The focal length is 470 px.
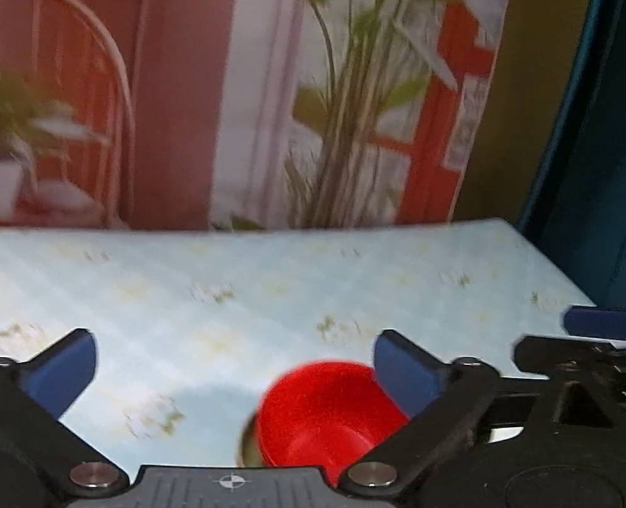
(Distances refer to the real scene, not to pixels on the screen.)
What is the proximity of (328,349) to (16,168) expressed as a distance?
45.6 cm

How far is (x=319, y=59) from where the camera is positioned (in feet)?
1.876

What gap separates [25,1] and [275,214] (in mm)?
451

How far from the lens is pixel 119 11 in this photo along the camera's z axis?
1.518 ft

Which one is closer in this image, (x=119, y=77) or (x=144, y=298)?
(x=144, y=298)

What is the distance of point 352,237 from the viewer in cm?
65.0

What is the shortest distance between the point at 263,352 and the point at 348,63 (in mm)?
380

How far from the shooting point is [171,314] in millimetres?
448

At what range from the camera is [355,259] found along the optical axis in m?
0.603

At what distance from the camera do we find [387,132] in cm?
65.5

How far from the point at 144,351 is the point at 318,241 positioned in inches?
11.44

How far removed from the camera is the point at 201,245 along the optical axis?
1.840 ft

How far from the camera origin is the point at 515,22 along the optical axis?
619mm

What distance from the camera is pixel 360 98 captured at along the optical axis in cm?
61.3

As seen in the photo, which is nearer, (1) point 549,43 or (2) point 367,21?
(2) point 367,21

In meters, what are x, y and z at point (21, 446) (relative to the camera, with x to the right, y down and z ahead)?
(-0.046, 0.033, 0.062)

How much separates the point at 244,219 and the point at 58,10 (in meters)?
0.387

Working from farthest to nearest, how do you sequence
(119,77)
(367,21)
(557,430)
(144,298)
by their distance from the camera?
(367,21), (119,77), (144,298), (557,430)

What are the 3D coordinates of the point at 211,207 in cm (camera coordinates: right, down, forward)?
(-14.2, -6.6, 65.7)

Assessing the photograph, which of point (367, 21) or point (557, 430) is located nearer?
point (557, 430)

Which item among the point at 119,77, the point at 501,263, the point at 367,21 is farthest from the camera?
the point at 501,263

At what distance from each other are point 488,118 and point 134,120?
20.89 inches

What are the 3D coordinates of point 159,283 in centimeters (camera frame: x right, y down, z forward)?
(-16.2, 3.2, 48.4)
